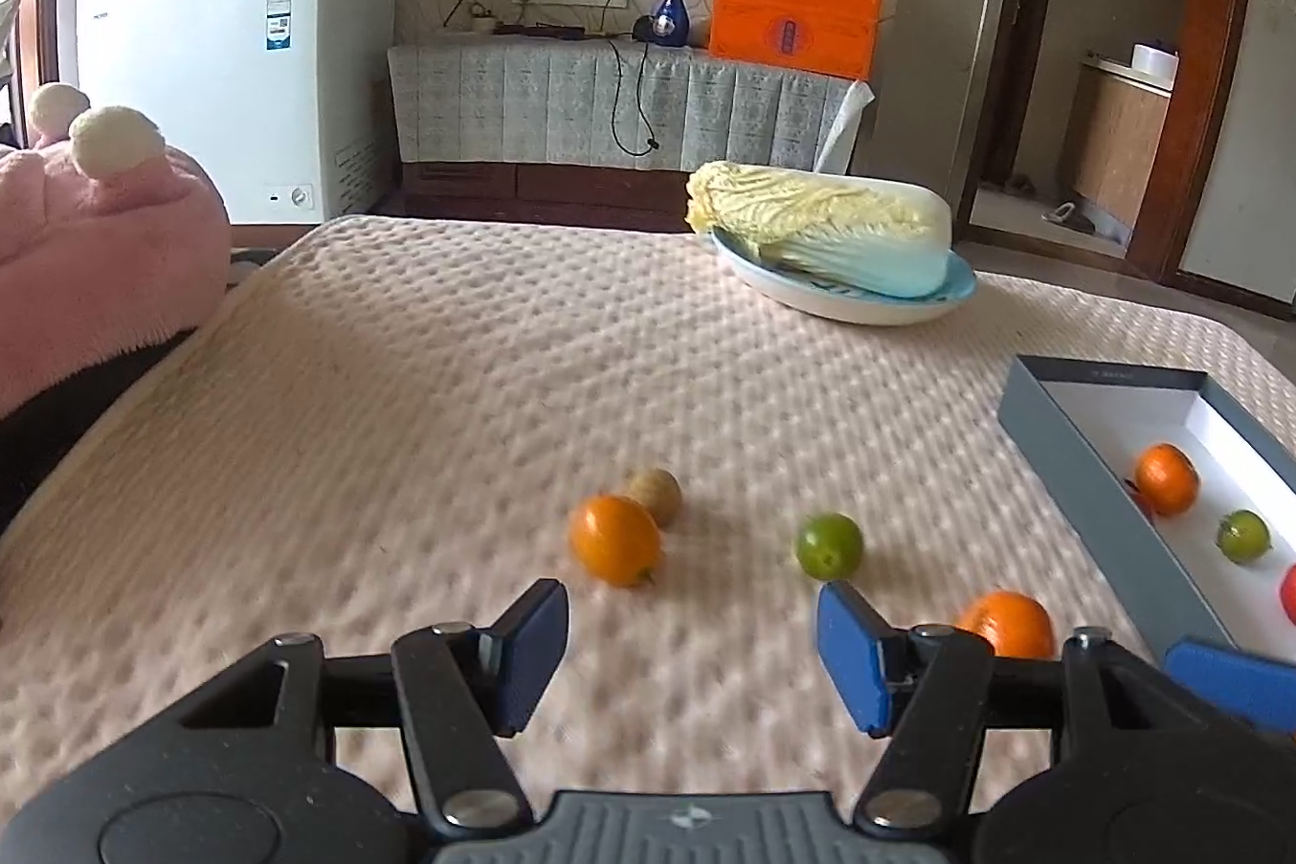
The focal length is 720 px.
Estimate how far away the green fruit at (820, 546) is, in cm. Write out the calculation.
Real size ≈ 2.8 cm
Edges: (794, 546), (864, 546)
Size in pixels = 864 - 794 = 70 px
Depth = focal length * real size / size in pixels = 720 * 2.8 / 70 = 28.8 cm
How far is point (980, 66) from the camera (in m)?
1.893
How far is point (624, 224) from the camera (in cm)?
180.8
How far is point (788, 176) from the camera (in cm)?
49.2
